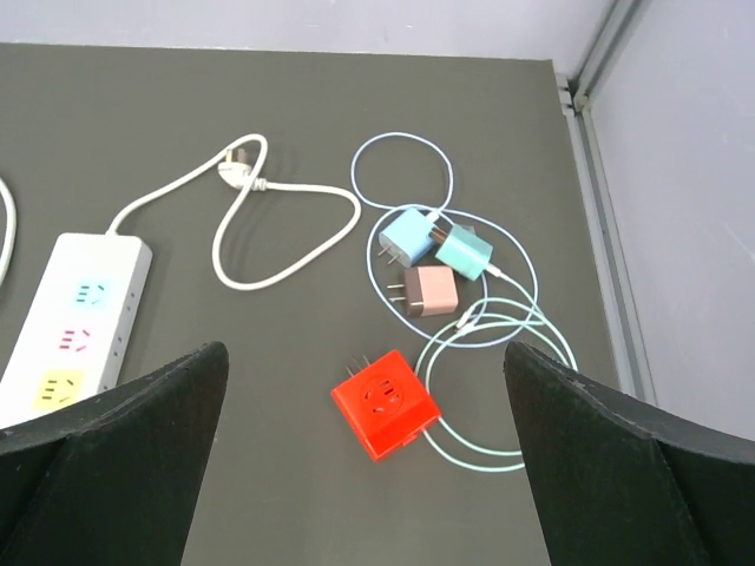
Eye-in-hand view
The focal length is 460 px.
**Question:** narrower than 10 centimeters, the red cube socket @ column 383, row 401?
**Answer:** Yes

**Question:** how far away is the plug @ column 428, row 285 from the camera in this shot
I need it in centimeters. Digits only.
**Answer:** 41.1

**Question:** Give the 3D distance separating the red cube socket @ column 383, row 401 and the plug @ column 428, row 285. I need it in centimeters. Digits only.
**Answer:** 12.1

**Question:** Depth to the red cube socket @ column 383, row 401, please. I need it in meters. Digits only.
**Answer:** 0.334

